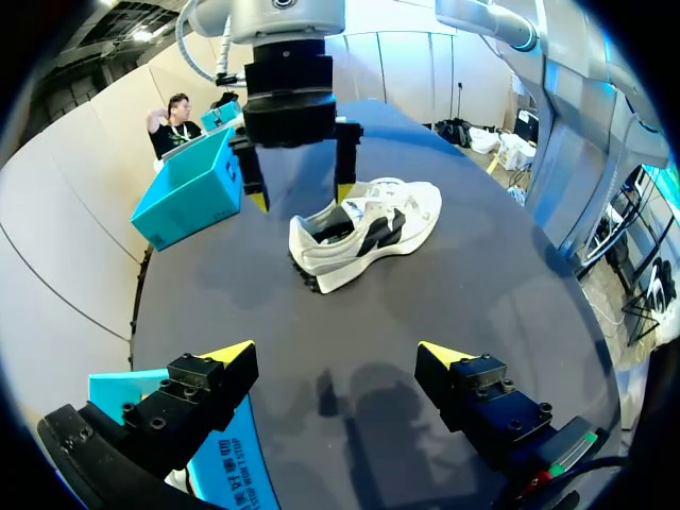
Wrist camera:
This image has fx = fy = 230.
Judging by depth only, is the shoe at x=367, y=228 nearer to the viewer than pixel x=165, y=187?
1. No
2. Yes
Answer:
2. Yes
